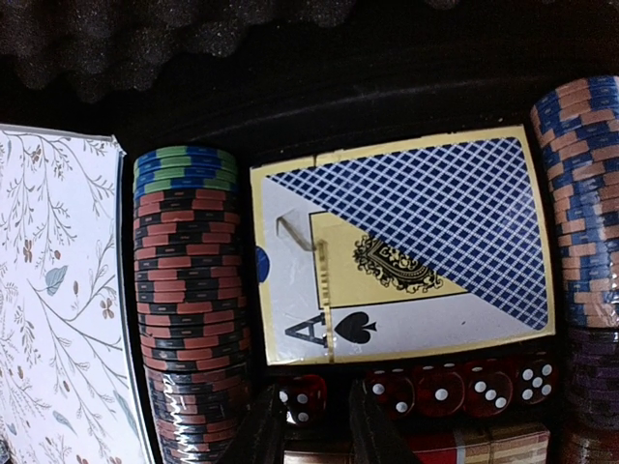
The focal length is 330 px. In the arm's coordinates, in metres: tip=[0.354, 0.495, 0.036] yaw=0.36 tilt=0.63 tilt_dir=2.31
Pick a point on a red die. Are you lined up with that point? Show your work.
Red die: pixel (302, 393)
Spot straight below the gripper: (318, 394)
Gap right in the picture ≈ -0.005 m
Gap up in the picture ≈ 0.000 m
Picture right, in the arm's axes = (cos(yaw), sin(yaw)) = (cos(0.36), sin(0.36)) = (0.936, 0.352)
Picture up, in the arm's axes = (-sin(yaw), cos(yaw)) = (-0.352, 0.936)
Move = gap right × picture right + gap up × picture up = -0.005 × (0.936, 0.352) + 0.000 × (-0.352, 0.936) = (-0.005, -0.002) m
Target = tip + move = (0.354, 0.495) + (-0.005, -0.002) = (0.349, 0.493) m
Distance to move = √((-0.005)² + (-0.002)²) = 0.005 m
Lined up (within 0.02 m)? 0.005 < 0.02, so yes
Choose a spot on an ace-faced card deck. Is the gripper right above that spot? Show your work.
Ace-faced card deck: pixel (400, 250)
Spot straight below the gripper: (318, 394)
Gap right in the picture ≈ 0.028 m
Gap up in the picture ≈ 0.045 m
Picture right, in the arm's axes = (cos(yaw), sin(yaw)) = (cos(0.36), sin(0.36)) = (0.936, 0.352)
Picture up, in the arm's axes = (-sin(yaw), cos(yaw)) = (-0.352, 0.936)
Move = gap right × picture right + gap up × picture up = 0.028 × (0.936, 0.352) + 0.045 × (-0.352, 0.936) = (0.010, 0.052) m
Target = tip + move = (0.354, 0.495) + (0.010, 0.052) = (0.364, 0.547) m
Distance to move = √(0.010² + 0.052²) = 0.053 m
Lined up (within 0.02 m)? 0.053 ≥ 0.02, so no
